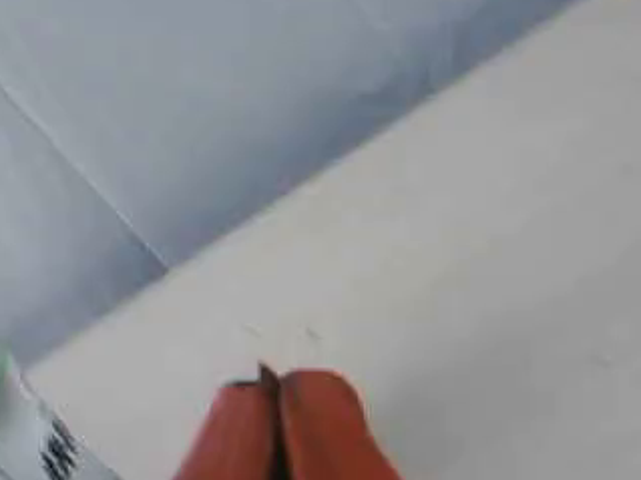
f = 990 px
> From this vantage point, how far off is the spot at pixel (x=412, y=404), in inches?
About 18.3 in from the camera.
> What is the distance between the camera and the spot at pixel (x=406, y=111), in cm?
Around 74.1 cm.
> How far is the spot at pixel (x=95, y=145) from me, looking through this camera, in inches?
Its depth is about 28.4 in.
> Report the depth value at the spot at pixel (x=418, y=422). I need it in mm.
Close to 453 mm.
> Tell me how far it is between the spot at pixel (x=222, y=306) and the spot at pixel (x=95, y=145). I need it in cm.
Roughly 17.0 cm in a straight line.
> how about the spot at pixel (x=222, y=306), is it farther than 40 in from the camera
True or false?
False.
